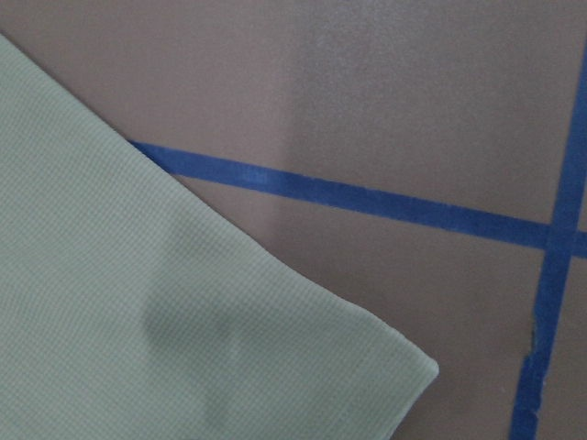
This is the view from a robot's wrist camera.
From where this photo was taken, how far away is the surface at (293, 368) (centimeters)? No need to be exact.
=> It's roughly 16 centimeters from the lens.
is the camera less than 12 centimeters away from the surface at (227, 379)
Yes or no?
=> No.
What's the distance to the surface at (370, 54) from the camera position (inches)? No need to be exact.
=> Depth: 7 inches.
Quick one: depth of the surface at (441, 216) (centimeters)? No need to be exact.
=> Somewhere near 16 centimeters.
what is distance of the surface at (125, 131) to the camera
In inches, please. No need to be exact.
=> Roughly 7 inches.
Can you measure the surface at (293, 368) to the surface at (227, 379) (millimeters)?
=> That's roughly 26 millimeters.
